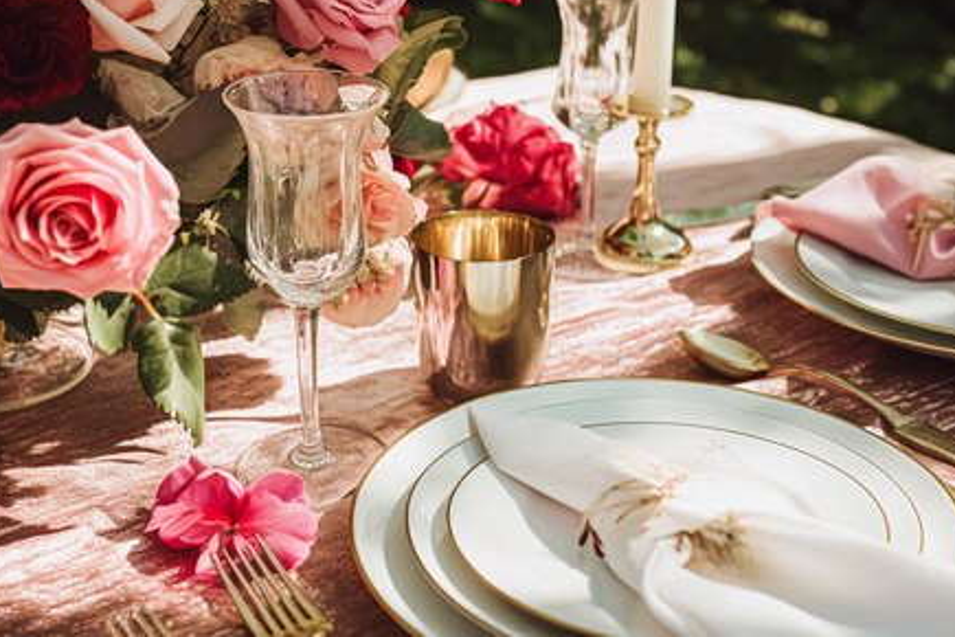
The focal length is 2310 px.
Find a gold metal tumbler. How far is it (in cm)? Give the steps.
Location: (481, 299)
Endpoints: (475, 396), (488, 211)
Size in pixels = √((488 - 475)² + (396 - 211)²) = 185 px
Actual size ≈ 8.8 cm
Depth = focal length · actual size / size in pixels = 2310 · 8.8 / 185 = 109.9 cm
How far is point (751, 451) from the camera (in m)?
1.020
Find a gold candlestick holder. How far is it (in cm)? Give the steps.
Location: (644, 216)
Endpoints: (637, 273), (670, 97)
Size in pixels = √((670 - 637)² + (273 - 97)²) = 179 px
Actual size ≈ 9.9 cm
Depth = focal length · actual size / size in pixels = 2310 · 9.9 / 179 = 127.8 cm
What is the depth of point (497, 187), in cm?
129.6
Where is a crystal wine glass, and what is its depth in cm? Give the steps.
Location: (306, 242)
Endpoints: (301, 71), (315, 501)
Size in pixels = √((315 - 301)² + (501 - 71)²) = 430 px
Actual size ≈ 18.7 cm
Depth = focal length · actual size / size in pixels = 2310 · 18.7 / 430 = 100.5 cm
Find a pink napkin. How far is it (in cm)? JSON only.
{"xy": [927, 229], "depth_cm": 120.1}
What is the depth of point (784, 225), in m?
1.256
